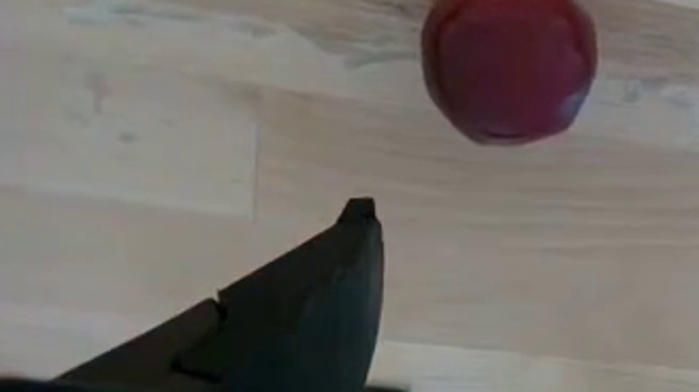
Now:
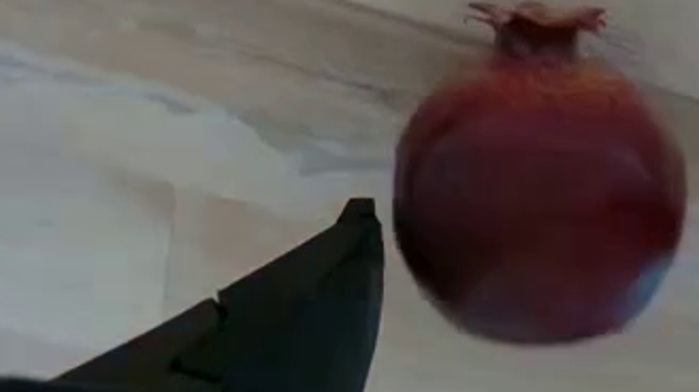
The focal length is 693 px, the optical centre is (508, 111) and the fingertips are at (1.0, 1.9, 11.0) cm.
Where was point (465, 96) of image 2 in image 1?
out of view
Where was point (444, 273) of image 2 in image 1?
[458, 106]
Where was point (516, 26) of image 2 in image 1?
out of view
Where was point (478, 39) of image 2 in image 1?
out of view
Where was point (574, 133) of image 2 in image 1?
[527, 9]
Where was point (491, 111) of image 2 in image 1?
[479, 2]
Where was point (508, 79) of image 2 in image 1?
out of view
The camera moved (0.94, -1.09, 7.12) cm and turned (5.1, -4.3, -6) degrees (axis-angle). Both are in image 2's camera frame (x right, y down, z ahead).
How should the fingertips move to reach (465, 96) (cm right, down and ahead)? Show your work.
Match in image 1: out of view, so can't triangulate
Depth by eye ≈ 9.8 cm
Right of the camera = (x − centre x) × depth ÷ focal length = (465 − 508) × 9.8 ÷ 693 = -0.6 cm
Down from the camera = (y − centre y) × depth ÷ focal length = (96 − 111) × 9.8 ÷ 693 = -0.2 cm
Offset = (right, down, depth) − fingertips = (-0.6, -0.2, 9.8) − (1.0, 1.9, 11.0) = (-1.6, -2.1, -1.2) cm
Between the fingers? no
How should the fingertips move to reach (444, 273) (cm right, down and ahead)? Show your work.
Match in image 1: (458, 106)
Lens distortion: small
Without the rotation = (458, 106) rotated by (-5.1, 4.3, 6) degrees = (508, 165)
Parallax in y = 165 − 273 = -108 px
Pixels from centre = 165 − 111 = 54 px
Depth = (focal length × move down − pixels from centre × move ahead) ÷ parallax = (693 × (-1.09) − 54 × 7.12) ÷ (-108) = (-755.37 − 384.48) ÷ (-108) = -1139.85 ÷ (-108) = 10.6 cm
Right of the camera = (x − centre x) × depth ÷ focal length = (444 − 508) × 10.6 ÷ 693 = -1.0 cm
Down from the camera = (y − centre y) × depth ÷ focal length = (273 − 111) × 10.6 ÷ 693 = 2.5 cm
Offset = (right, down, depth) − fingertips = (-1.0, 2.5, 10.6) − (1.0, 1.9, 11.0) = (-2.0, 0.6, -0.4) cm
Between the fingers? yes
